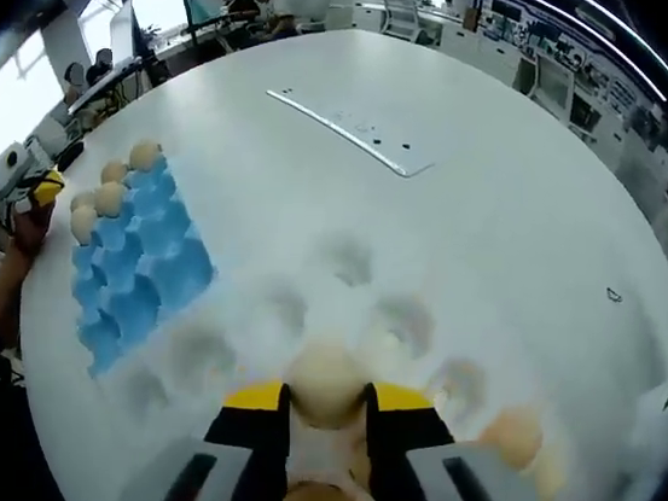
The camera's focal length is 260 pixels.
What's the distance to the white tabletop located at (518, 149) from the camera position?
A: 16.0 cm
B: 88.5 cm
C: 50.1 cm
D: 28.3 cm
D
By what amount is the spot at pixel (301, 64) deeper than the spot at pixel (443, 376)?
A: 15.0 cm
B: 30.8 cm
C: 130.3 cm
D: 63.3 cm
B
Say which is more distant from the camera: the blue egg tray located at (137, 263) or the spot at pixel (295, 472).
A: the spot at pixel (295, 472)
B: the blue egg tray located at (137, 263)
B
For this image, determine the depth of the spot at pixel (255, 228).
A: 46.1 cm
B: 20.3 cm
C: 30.6 cm
B
